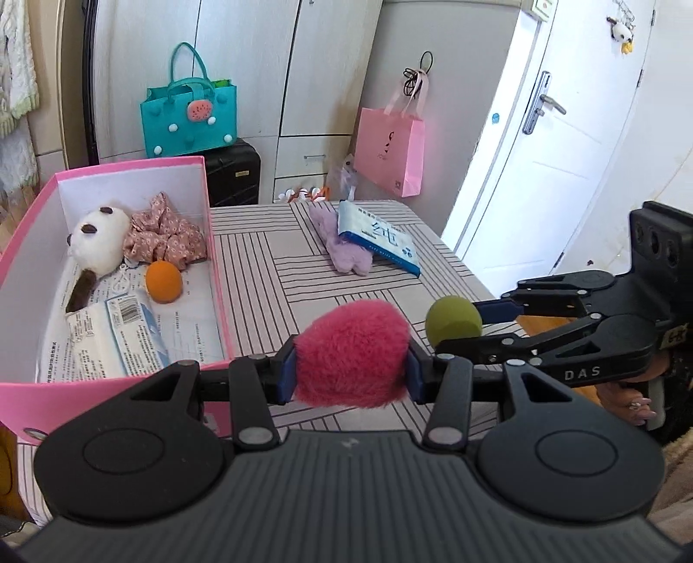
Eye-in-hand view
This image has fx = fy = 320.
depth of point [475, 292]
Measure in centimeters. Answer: 43.5
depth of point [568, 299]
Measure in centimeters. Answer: 19.8
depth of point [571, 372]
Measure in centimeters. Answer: 13.3
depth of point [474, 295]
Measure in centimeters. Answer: 42.7
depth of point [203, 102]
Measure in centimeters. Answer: 77.0
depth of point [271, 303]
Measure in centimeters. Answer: 34.0
